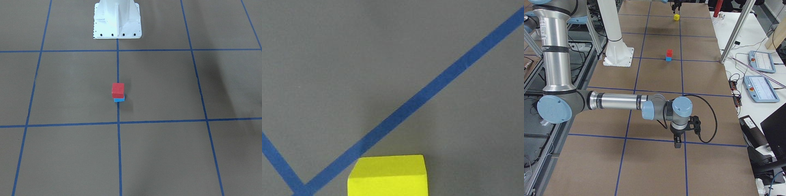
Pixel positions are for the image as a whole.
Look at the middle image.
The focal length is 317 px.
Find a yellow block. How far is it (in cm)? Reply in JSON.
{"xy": [389, 184], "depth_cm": 19.8}
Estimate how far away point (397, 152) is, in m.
0.246
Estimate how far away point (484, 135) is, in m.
0.245
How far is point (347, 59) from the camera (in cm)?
25.0
